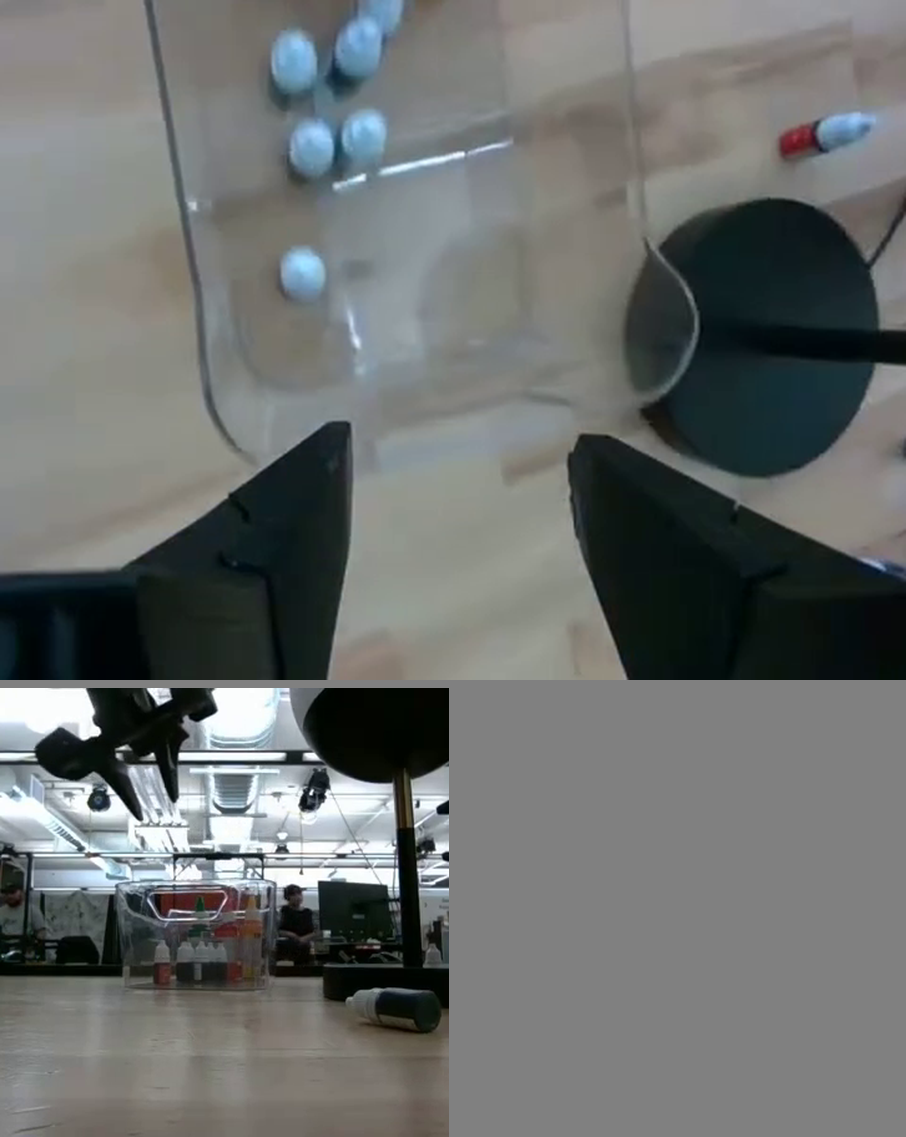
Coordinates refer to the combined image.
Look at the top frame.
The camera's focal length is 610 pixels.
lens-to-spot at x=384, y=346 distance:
294 mm
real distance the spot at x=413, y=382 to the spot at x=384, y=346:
24 mm
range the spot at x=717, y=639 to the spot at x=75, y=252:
268 mm
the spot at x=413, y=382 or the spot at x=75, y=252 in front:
the spot at x=75, y=252
